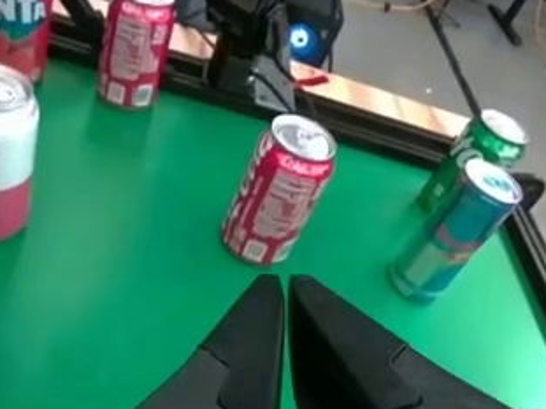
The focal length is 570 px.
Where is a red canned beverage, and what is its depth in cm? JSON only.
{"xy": [292, 164], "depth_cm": 43.1}
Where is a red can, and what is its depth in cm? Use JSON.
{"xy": [16, 2], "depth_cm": 51.4}
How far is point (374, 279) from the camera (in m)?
0.54
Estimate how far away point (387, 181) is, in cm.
67.4
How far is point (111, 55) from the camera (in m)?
0.57
